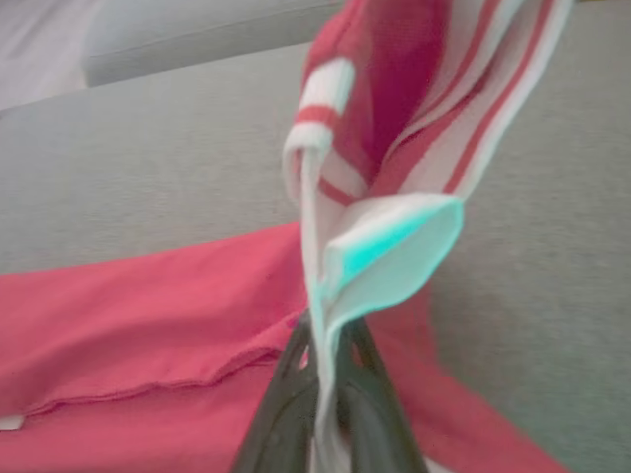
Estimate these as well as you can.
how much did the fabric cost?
Can't tell from the photo.

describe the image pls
A dark gripper at the bottom is by a raised piece of red and white striped cloth, with plain red fabric lying on a grey surface behind it.

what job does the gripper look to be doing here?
It seems to be picking up or handling a piece of cloth, maybe to fold or move it.

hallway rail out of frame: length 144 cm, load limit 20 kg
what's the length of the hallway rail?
144 cm

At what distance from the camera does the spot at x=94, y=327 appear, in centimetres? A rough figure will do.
That's 21 centimetres.

